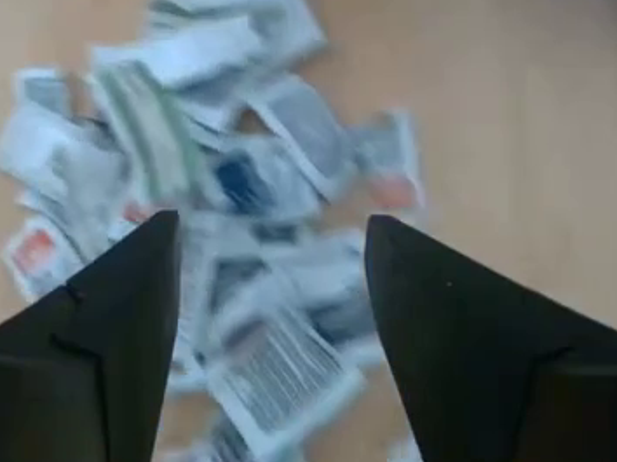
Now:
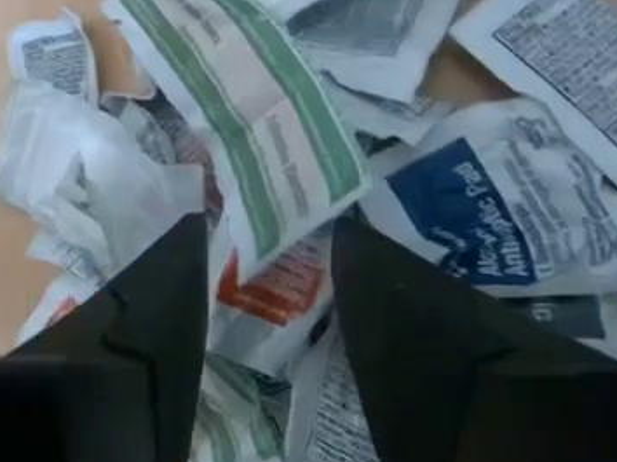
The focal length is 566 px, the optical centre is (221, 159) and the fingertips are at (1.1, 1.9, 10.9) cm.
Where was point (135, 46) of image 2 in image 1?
[99, 98]
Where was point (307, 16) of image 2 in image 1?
[185, 89]
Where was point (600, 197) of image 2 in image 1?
[299, 181]
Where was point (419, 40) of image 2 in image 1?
[231, 103]
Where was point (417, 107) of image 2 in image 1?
[225, 132]
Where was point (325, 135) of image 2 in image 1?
[185, 148]
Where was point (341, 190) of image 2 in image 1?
[183, 167]
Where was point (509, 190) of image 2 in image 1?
[263, 176]
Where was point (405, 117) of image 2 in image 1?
[219, 137]
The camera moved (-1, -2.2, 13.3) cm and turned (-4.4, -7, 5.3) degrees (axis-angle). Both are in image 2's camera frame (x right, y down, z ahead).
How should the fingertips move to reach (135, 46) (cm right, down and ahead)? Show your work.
Match in image 1: (99, 98)
Lens distortion: small, but the point shifts too little to triangulate reliably
Estimated depth ≈ 14.0 cm
Right of the camera = (x - centre x) · depth / focal length = (135 - 221) · 14.0 / 566 = -2.1 cm
Down from the camera = (y - centre y) · depth / focal length = (46 - 159) · 14.0 / 566 = -2.8 cm
Offset = (right, down, depth) - fingertips = (-2.1, -2.8, 14.0) - (1.1, 1.9, 10.9) = (-3.2, -4.7, 3.1) cm
Is that point where the fingertips would close? no
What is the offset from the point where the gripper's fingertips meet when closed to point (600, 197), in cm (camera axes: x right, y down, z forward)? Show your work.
Match in image 1: (299, 181)
Lens distortion: small
Corrected for the turn = (299, 181) rotated by (4.4, 7, -5.3) degrees = (371, 127)
Parallax in x = 371 - 600 = -229 px
Pixels from centre = 371 - 221 = 150 px
Depth = (focal length · move right - pixels from centre · move ahead) / parallax = (566 · (-1) - 150 · 13.3) / (-229) = (-566 - 1995) / (-229) = -2561 / (-229) = 11.2 cm
Right of the camera = (x - centre x) · depth / focal length = (600 - 221) · 11.2 / 566 = 7.5 cm
Down from the camera = (y - centre y) · depth / focal length = (197 - 159) · 11.2 / 566 = 0.8 cm
Offset = (right, down, depth) - fingertips = (7.5, 0.8, 11.2) - (1.1, 1.9, 10.9) = (6.4, -1.1, 0.3) cm
Is that point where the fingertips would close? no
